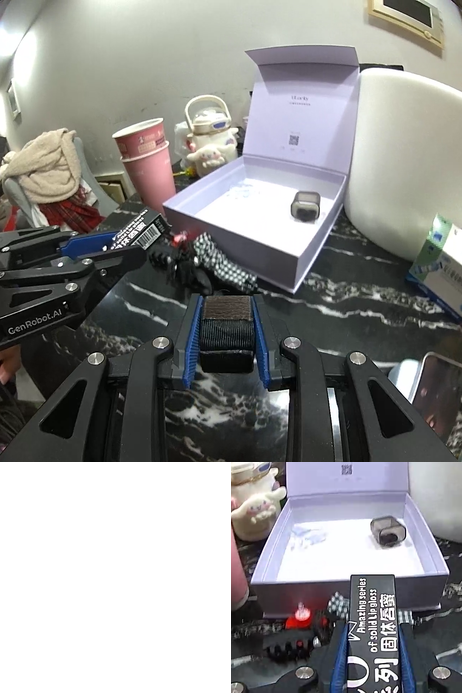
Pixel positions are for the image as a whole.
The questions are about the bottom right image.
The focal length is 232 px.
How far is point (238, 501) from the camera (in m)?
0.318
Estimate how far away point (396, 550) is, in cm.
36.8
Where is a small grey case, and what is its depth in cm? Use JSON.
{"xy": [388, 530], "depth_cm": 35.5}
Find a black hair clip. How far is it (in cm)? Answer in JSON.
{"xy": [292, 645], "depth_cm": 22.1}
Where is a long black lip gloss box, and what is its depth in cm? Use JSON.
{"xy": [373, 653], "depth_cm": 10.4}
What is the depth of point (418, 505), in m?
0.401
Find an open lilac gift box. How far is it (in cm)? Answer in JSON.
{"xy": [349, 540], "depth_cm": 38.6}
